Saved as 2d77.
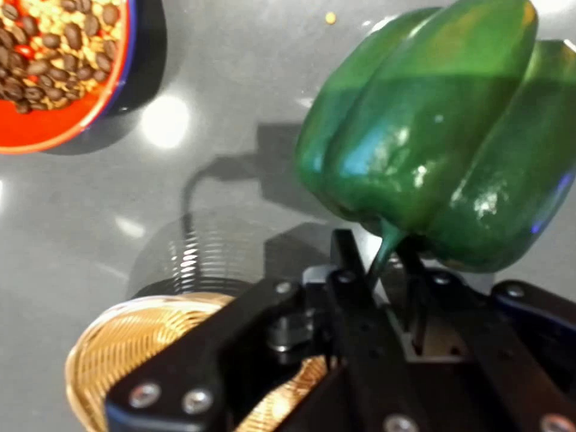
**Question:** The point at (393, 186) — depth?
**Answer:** 11.9 centimeters.

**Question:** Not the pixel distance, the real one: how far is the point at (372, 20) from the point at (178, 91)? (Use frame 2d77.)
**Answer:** 11.5 centimeters.

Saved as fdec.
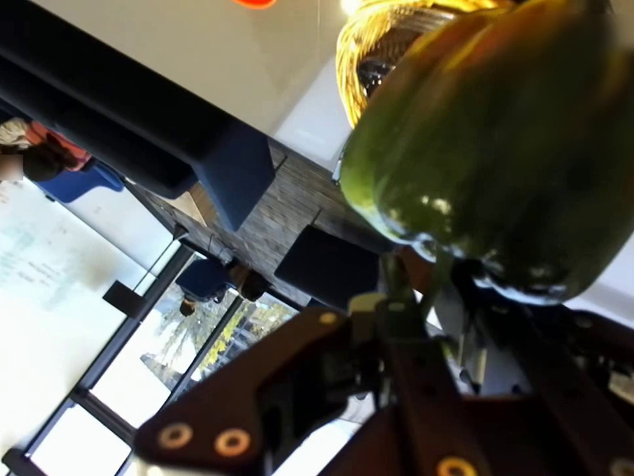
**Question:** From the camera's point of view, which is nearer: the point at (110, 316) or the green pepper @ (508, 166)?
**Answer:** The green pepper @ (508, 166).

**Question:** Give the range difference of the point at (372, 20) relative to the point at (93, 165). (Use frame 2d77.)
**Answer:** -5.0 centimeters.

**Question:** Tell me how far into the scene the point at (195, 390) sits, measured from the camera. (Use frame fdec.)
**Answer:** 9.6 centimeters.

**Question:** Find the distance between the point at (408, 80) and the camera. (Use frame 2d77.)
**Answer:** 11.7 centimeters.

